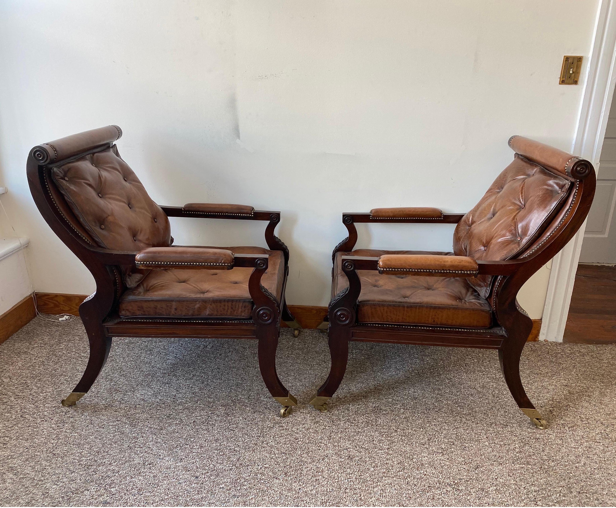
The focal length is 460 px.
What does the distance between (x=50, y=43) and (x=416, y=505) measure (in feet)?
7.82

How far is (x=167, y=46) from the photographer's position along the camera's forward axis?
203 centimetres

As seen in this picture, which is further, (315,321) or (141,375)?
(315,321)

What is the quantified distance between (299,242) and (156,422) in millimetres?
1044

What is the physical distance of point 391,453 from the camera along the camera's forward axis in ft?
5.29

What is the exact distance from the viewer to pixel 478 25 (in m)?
1.90

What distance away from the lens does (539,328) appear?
2.33 metres

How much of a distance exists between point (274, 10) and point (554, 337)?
2067mm

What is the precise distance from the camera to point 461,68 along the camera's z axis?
6.46 feet

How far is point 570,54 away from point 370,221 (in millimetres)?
1075

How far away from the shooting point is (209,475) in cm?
151

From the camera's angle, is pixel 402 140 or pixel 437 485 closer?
pixel 437 485

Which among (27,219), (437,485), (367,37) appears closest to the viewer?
(437,485)

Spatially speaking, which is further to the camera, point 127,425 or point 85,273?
point 85,273

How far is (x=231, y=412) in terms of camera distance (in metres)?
1.81

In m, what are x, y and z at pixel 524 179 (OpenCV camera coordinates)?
(0.84, -0.29, 1.78)

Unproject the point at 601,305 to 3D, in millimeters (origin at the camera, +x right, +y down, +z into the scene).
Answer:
(1720, 300, 2680)

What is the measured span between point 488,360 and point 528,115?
1.13 meters

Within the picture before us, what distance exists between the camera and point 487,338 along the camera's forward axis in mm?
1682

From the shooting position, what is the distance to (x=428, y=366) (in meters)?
2.13

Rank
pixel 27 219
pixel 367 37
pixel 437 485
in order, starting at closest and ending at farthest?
pixel 437 485, pixel 367 37, pixel 27 219

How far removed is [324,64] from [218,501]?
5.70 feet

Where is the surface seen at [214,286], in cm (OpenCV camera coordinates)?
(-37, 13, 181)
